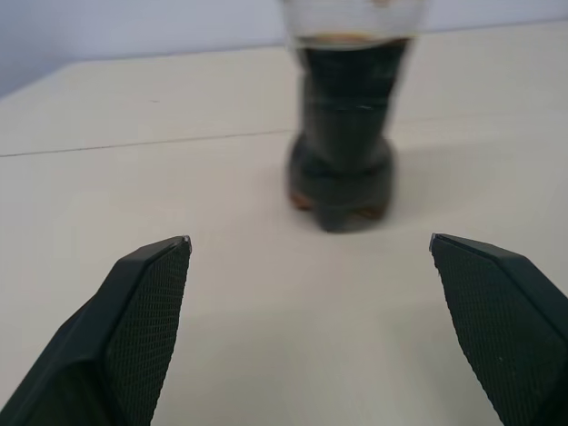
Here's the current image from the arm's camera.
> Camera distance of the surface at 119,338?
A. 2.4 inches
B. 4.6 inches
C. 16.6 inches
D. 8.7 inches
A
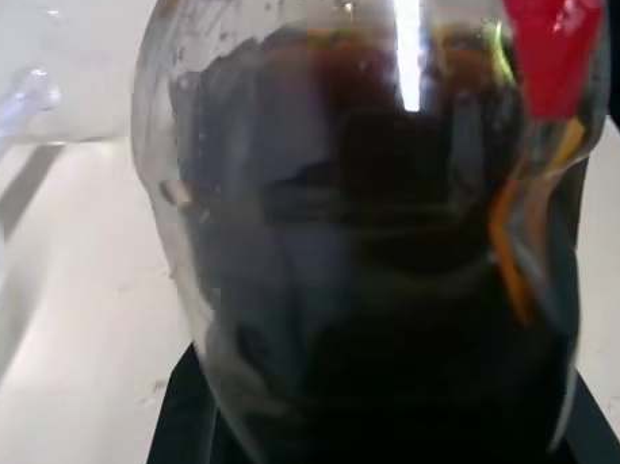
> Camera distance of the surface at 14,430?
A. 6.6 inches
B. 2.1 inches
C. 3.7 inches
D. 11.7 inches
A
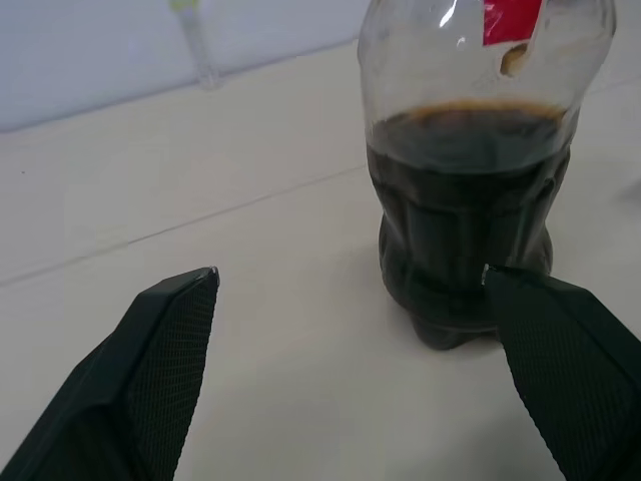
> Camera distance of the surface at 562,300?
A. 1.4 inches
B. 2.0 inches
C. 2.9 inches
C
